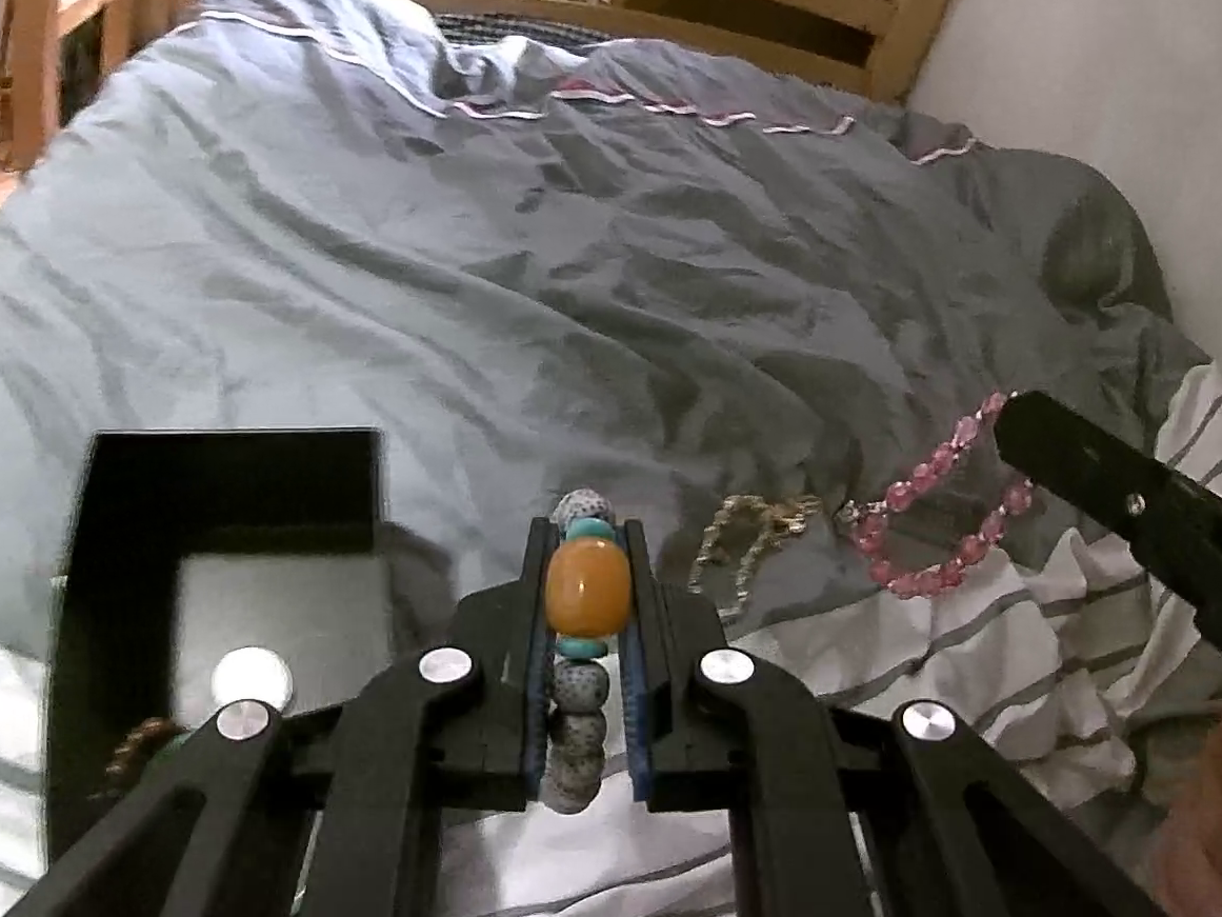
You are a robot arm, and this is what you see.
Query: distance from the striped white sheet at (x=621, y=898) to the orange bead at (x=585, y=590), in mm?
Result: Roughly 169mm
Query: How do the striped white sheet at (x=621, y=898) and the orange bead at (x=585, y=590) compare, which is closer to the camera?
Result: The orange bead
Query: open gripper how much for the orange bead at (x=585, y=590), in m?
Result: Roughly 0.012m
